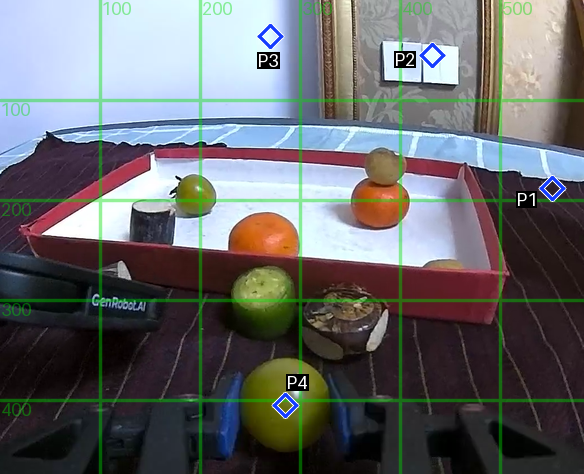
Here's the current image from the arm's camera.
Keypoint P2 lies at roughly 83.4 centimetres from the camera.
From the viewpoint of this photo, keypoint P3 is 92.9 centimetres away.
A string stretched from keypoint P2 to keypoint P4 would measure 90.5 centimetres.
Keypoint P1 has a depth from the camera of 39.0 centimetres.
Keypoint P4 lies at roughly 11.8 centimetres from the camera.
